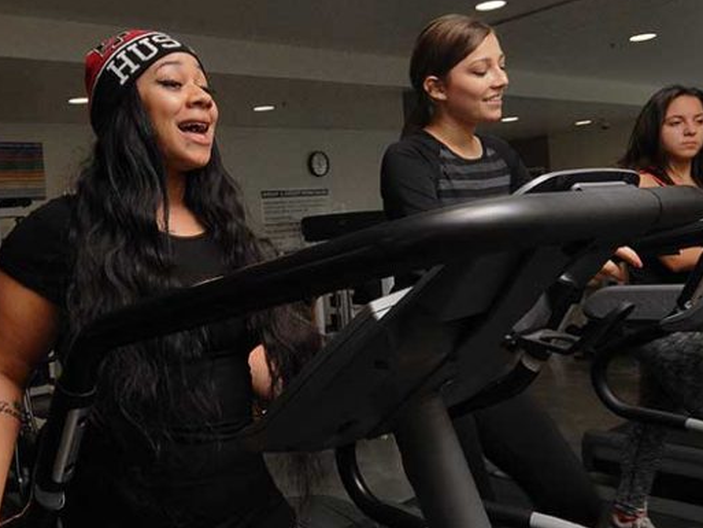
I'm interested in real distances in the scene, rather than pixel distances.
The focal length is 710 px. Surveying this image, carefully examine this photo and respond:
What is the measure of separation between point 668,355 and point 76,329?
210cm

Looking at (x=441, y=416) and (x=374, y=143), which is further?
(x=374, y=143)

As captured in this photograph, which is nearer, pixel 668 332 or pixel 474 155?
pixel 668 332

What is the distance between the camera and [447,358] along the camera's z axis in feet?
2.05

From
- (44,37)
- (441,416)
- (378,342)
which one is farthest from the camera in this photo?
(44,37)

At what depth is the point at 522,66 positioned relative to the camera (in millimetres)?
7635

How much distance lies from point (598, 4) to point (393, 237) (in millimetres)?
5663

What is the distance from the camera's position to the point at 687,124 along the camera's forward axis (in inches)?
103

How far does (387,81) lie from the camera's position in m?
6.41

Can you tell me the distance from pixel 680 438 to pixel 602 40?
4199mm

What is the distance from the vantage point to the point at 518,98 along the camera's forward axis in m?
8.01

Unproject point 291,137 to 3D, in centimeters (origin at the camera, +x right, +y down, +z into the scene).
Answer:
(-74, -152, 848)

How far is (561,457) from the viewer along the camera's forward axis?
180 centimetres

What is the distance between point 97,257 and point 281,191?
7472mm

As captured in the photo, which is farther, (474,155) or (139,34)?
(474,155)

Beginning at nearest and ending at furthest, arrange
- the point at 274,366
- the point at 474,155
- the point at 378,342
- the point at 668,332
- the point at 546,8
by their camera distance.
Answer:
the point at 378,342 < the point at 274,366 < the point at 668,332 < the point at 474,155 < the point at 546,8

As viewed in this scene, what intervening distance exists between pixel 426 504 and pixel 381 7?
4.67 m

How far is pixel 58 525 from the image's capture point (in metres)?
1.06

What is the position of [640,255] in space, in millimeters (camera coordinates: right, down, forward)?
(501, -16, 1366)

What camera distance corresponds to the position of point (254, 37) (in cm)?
521

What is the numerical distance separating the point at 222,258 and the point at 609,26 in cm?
591

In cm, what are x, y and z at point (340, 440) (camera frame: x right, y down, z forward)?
(-1, 18, 72)

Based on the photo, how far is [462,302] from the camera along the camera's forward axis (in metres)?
0.57
